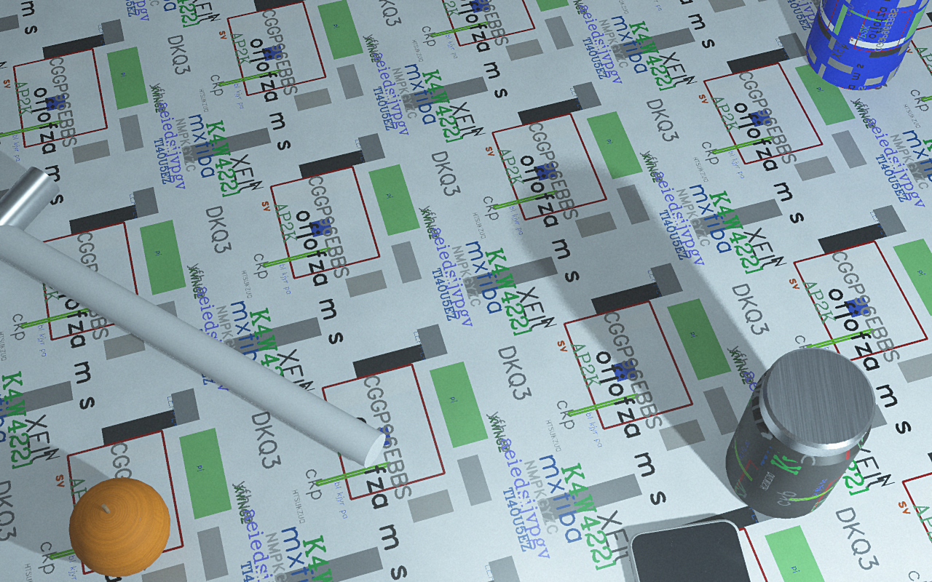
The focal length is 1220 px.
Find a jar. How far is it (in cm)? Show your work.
Location: (799, 432)
Edge pixels: (749, 399), (848, 465)
Apparent span = sqrt((848 - 749)^2 + (465 - 399)^2) = 119 px
Physical span ≈ 6.6 cm
Distance = focal length * physical span / apparent span = 1220 * 6.6 / 119 = 67.7 cm
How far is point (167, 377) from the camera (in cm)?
82.9
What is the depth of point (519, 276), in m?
0.864
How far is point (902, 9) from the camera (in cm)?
85.8
